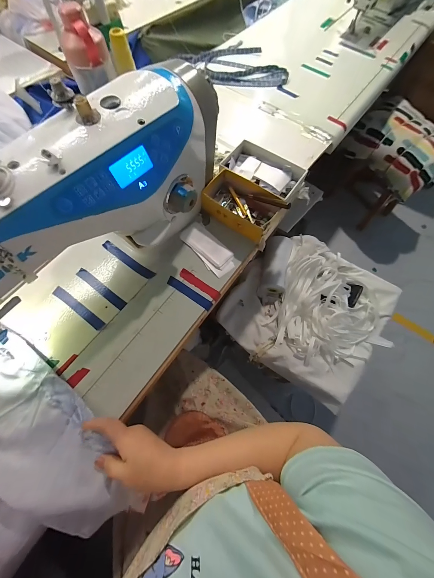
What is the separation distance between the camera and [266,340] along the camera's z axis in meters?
0.614

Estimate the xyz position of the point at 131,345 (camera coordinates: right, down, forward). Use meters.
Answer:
(-0.144, 0.096, 0.392)

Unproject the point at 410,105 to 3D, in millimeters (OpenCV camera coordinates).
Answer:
(871, -829, 1046)

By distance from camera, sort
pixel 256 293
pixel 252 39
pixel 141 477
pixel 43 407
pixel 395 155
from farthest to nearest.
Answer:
pixel 395 155, pixel 252 39, pixel 256 293, pixel 43 407, pixel 141 477

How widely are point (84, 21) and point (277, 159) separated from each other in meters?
0.375

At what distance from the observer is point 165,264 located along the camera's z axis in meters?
0.448

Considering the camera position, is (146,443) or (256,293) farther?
(256,293)

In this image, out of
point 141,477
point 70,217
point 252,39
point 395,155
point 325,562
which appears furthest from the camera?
point 395,155

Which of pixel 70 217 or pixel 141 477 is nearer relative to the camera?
pixel 70 217

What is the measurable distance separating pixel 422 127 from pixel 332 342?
43.05 inches

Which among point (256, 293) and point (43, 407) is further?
point (256, 293)

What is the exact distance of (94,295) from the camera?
42.2 cm

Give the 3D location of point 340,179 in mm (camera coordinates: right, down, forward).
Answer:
(754, -671, 1419)

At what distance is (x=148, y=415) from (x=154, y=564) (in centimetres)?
29.6

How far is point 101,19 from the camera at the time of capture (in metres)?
0.449

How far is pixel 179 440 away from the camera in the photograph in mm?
474

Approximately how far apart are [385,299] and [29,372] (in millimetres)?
800

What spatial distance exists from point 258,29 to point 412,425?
6.119ft

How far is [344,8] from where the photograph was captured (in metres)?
0.875

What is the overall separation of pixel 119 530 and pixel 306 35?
1.449 meters

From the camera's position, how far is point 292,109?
0.665 meters

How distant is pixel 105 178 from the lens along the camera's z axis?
268 mm

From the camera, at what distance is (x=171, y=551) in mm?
233
